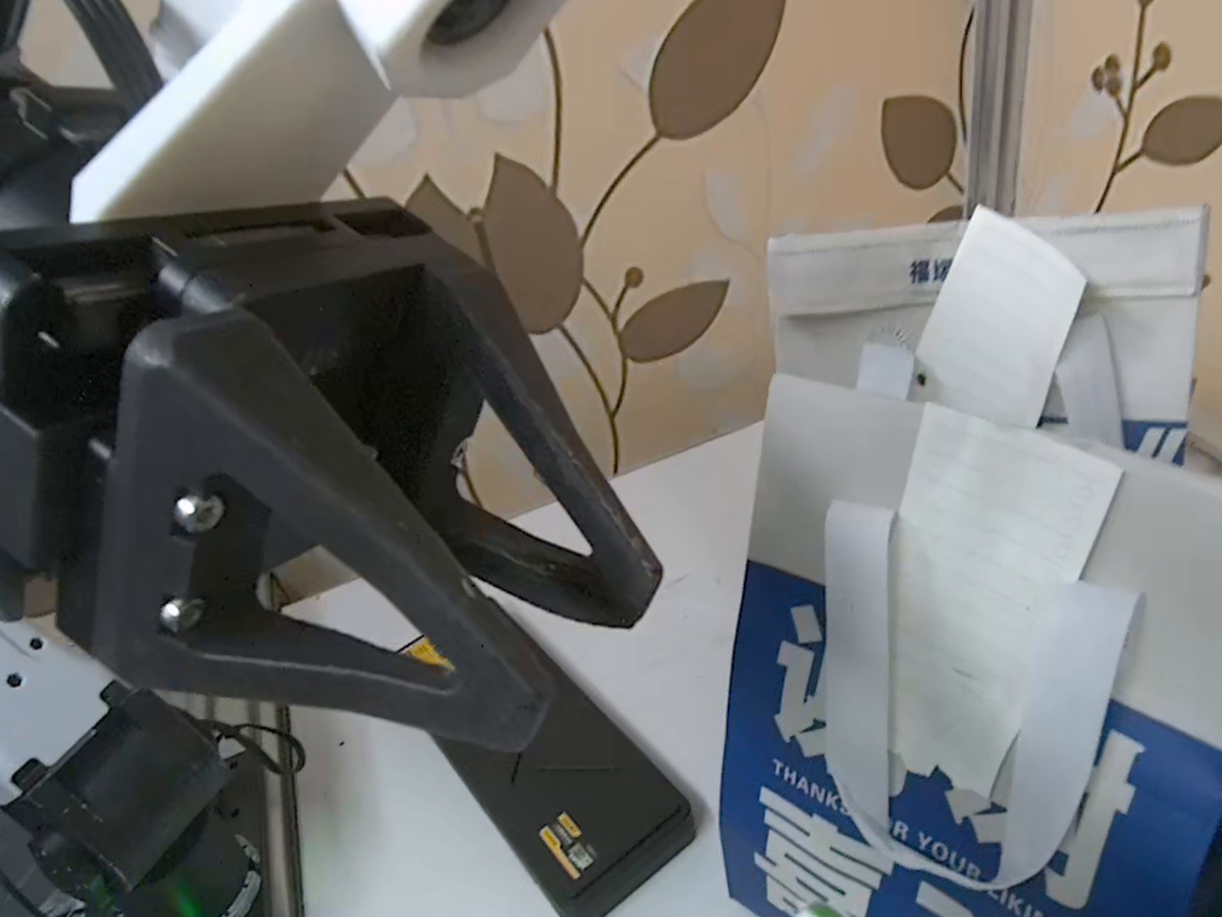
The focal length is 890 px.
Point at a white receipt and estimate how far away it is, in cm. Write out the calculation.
Position in the image: (1003, 496)
Endpoints: (910, 769), (1026, 431)
Size in the image = √((1026 - 910)² + (769 - 431)²) = 357 px
Actual size ≈ 13.6 cm
Distance = focal length · actual size / size in the image = 890 · 13.6 / 357 = 33.9 cm
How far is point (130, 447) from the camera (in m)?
0.154
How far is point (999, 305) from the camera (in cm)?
40.4
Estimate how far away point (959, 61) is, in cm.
78.6
